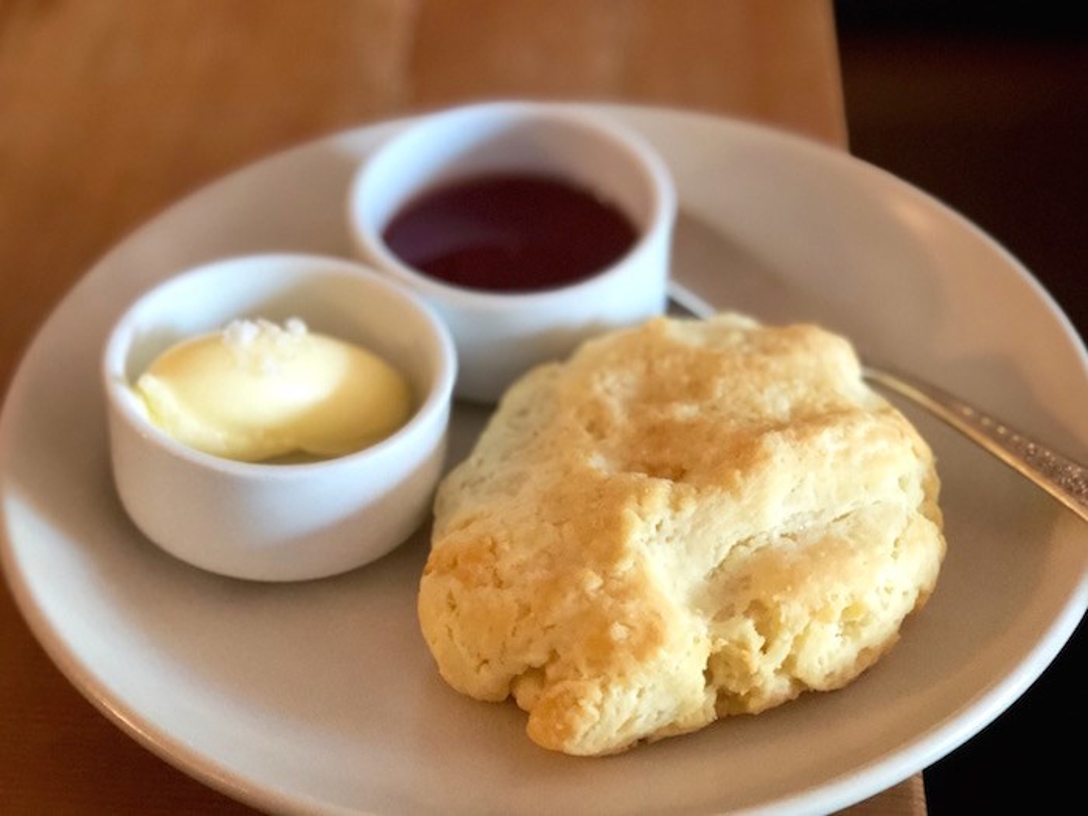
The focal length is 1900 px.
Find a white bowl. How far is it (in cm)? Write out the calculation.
Position in the image: (280, 495)
Opposite edges: (125, 507), (448, 333)
Apparent size = √((448 − 125)² + (507 − 333)²) = 367 px
Real size ≈ 6.8 cm
Depth = focal length × real size / apparent size = 1900 × 6.8 / 367 = 35.2 cm
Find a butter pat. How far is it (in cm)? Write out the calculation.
Position in the image: (272, 394)
Opposite edges: (136, 387), (409, 400)
Apparent size = √((409 − 136)² + (400 − 387)²) = 273 px
Real size ≈ 5.2 cm
Depth = focal length × real size / apparent size = 1900 × 5.2 / 273 = 36.2 cm
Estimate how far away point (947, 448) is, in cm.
37.7
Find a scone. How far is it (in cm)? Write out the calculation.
Position in the image: (680, 533)
Opposite edges: (423, 622), (927, 445)
Apparent size = √((927 − 423)² + (622 − 445)²) = 534 px
Real size ≈ 9.3 cm
Depth = focal length × real size / apparent size = 1900 × 9.3 / 534 = 33.1 cm
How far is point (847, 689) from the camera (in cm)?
32.8
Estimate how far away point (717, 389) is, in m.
0.35
